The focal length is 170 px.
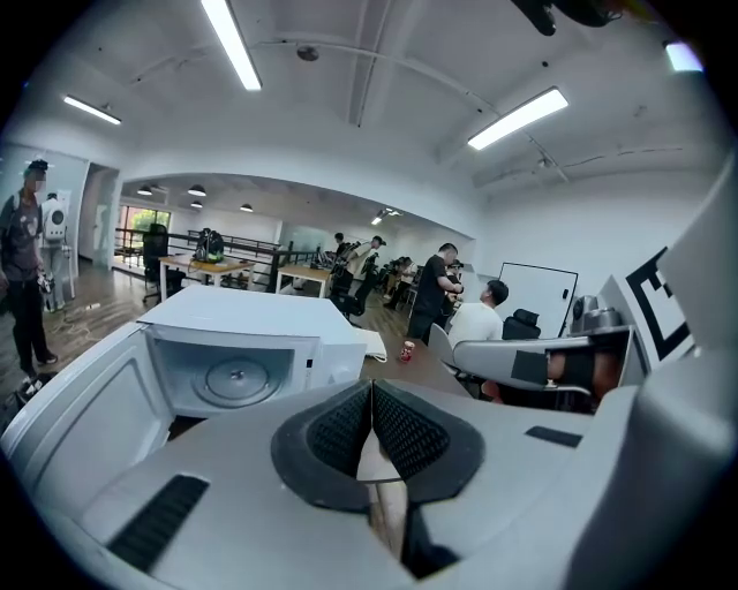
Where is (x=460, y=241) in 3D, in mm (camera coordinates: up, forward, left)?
(1091, 3301, -1893)

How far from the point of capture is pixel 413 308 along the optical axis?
71.48 inches

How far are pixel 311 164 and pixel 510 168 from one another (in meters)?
3.128

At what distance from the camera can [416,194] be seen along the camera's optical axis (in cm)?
260.2

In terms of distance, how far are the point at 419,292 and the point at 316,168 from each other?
235.3cm

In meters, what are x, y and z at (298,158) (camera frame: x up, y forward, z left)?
(2.071, 2.151, 1.091)

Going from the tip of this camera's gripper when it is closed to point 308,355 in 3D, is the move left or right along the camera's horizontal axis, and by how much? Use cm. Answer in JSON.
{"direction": "left", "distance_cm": 13.2}

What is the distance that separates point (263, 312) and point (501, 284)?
1743mm

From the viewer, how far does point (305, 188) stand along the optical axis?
250.1 centimetres

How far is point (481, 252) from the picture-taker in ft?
9.742

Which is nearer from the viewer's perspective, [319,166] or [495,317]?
[495,317]

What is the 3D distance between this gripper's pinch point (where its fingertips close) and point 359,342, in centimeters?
23.9

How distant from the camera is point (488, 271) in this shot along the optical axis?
8.997ft

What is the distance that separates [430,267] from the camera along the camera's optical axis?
1697 mm

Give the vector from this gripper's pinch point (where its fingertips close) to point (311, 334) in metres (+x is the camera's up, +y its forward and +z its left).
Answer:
(-0.027, 0.214, 0.120)

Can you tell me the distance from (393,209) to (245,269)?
237.2 cm

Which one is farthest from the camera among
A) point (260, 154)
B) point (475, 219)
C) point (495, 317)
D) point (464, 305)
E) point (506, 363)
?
point (475, 219)

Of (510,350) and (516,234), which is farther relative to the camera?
(516,234)

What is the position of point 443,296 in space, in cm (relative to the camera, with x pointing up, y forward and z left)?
(-3.2, 174.4, -77.4)

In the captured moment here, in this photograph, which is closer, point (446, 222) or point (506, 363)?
point (506, 363)

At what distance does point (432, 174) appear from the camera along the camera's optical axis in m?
2.563

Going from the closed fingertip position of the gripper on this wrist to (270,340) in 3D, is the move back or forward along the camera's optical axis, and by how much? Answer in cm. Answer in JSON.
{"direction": "forward", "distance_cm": 17.6}

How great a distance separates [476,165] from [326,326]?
3.679m

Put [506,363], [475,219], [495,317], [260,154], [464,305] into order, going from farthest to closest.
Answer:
[475,219]
[260,154]
[464,305]
[495,317]
[506,363]

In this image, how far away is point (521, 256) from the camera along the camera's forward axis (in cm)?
211.6

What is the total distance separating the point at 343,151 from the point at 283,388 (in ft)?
10.125

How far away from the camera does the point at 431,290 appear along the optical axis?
169.1 cm
